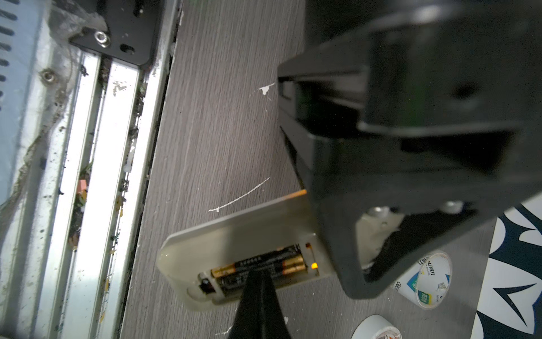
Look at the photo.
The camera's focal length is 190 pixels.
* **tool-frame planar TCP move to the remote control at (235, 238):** 0.01 m to the left; 0.02 m up
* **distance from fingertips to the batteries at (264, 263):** 0.01 m
